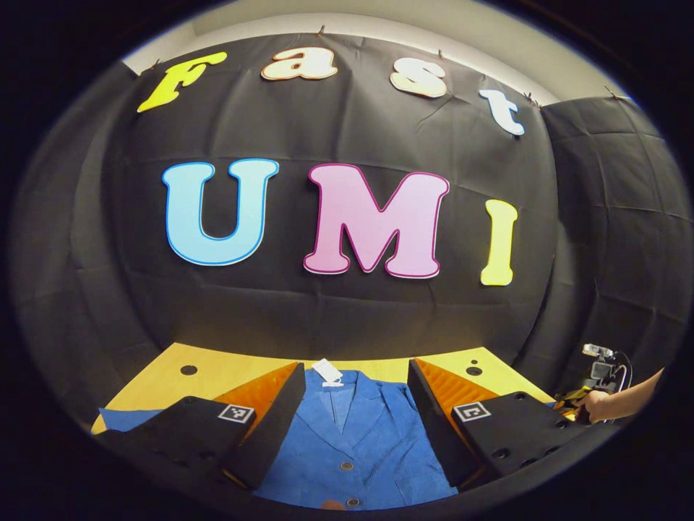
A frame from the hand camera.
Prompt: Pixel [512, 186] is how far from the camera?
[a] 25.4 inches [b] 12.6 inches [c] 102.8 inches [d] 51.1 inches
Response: [a] 25.4 inches

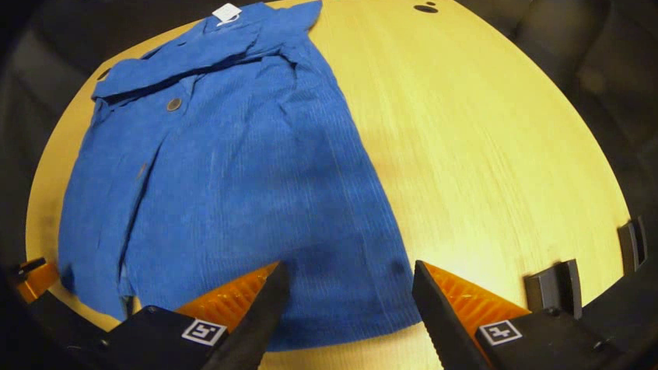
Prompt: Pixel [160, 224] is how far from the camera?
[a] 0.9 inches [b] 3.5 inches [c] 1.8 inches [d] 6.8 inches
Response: [d] 6.8 inches

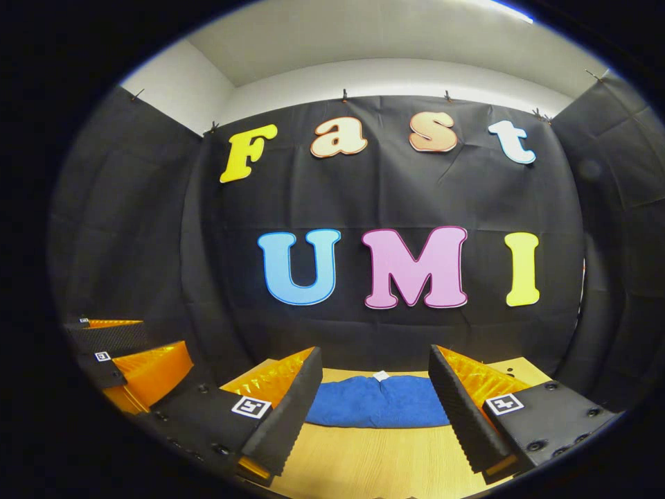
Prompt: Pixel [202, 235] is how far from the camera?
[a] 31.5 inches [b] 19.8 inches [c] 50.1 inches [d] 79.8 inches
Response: [a] 31.5 inches

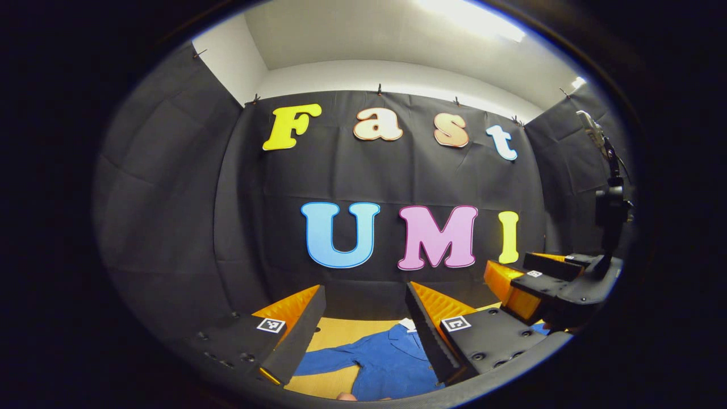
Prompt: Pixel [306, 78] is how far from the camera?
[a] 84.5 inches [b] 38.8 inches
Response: [b] 38.8 inches

